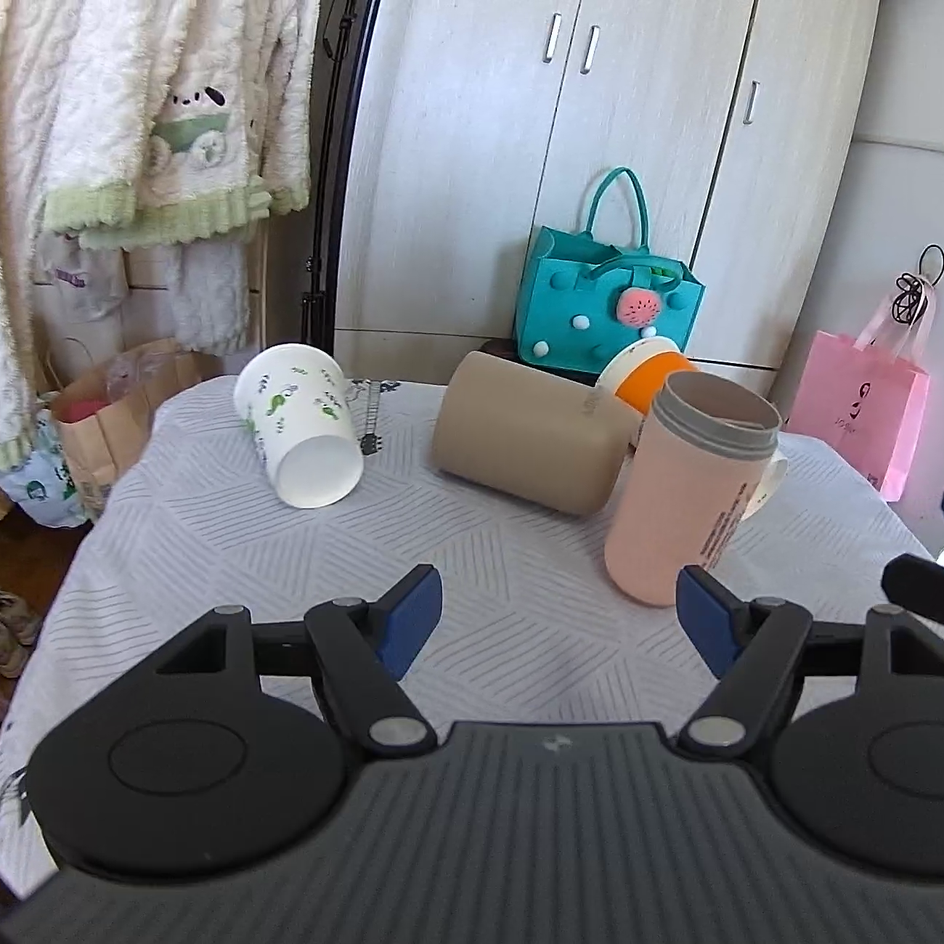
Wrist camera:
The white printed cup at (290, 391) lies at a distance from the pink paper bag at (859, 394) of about 1.02m.
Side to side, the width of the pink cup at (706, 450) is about 0.06m.
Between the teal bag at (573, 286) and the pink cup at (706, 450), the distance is 0.66m.
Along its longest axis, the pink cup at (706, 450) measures 0.12m.
